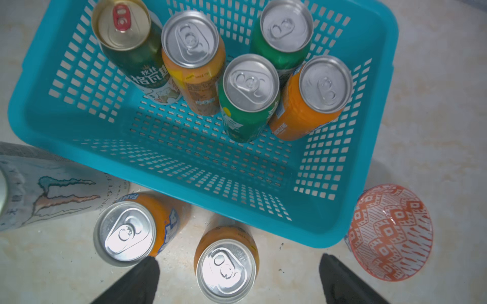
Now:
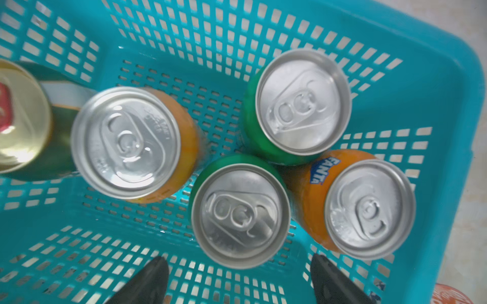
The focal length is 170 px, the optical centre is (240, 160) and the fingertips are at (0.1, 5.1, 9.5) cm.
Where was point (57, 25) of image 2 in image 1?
out of view
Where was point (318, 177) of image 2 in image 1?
[296, 71]
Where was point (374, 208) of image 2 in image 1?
[328, 84]
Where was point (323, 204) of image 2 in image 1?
[298, 83]
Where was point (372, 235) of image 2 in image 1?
[328, 100]
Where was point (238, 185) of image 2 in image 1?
[249, 67]
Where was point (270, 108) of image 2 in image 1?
[268, 29]
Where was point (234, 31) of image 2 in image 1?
[240, 2]
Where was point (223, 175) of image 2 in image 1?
[240, 62]
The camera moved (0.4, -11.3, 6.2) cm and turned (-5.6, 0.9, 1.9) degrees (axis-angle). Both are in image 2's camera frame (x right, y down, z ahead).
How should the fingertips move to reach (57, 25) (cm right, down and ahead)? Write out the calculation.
In image 1: out of view, so can't triangulate
Depth ≈ 13.7 cm
Right of the camera ≈ -14.7 cm
Down from the camera ≈ -10.2 cm
From the fingertips = (right, down, depth) - fingertips = (-14.7, -10.2, 13.7) - (0.1, 5.1, 9.5) = (-14.8, -15.3, 4.2) cm
Would closing now pinch that exact spot? no
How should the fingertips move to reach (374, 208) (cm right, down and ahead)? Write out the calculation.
In image 1: (328, 84)
Lens distortion: small, but non-square pixels can throw off triangulation
Depth ≈ 9.7 cm
Right of the camera ≈ 7.7 cm
Down from the camera ≈ 2.5 cm
From the fingertips = (right, down, depth) - fingertips = (7.7, 2.5, 9.7) - (0.1, 5.1, 9.5) = (7.6, -2.6, 0.2) cm
Would closing now pinch that exact spot? no
